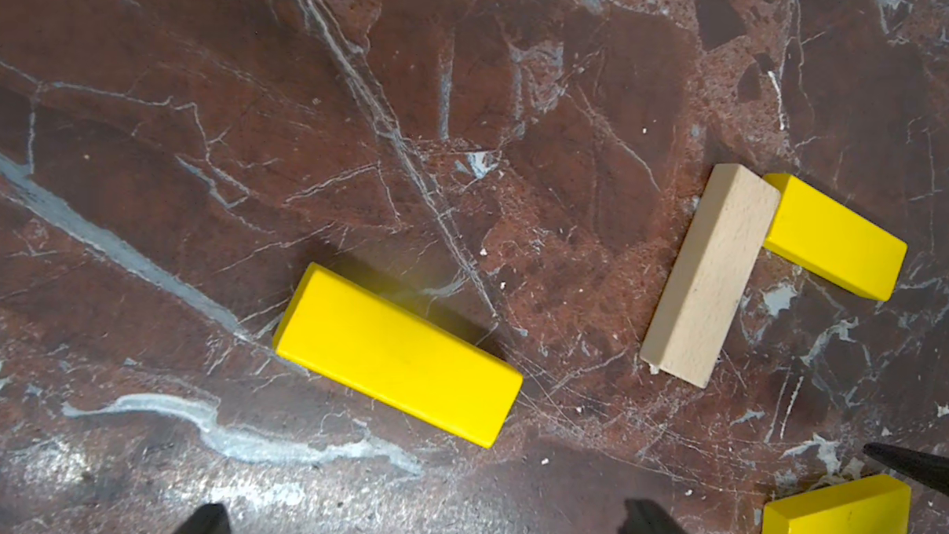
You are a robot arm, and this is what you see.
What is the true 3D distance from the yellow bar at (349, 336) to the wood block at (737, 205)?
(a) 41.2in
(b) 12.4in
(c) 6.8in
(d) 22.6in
c
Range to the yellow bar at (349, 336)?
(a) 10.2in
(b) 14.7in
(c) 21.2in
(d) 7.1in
d
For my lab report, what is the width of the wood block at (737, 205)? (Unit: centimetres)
3.2cm
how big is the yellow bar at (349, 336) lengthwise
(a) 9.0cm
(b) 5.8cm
a
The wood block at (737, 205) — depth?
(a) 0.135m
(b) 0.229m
b
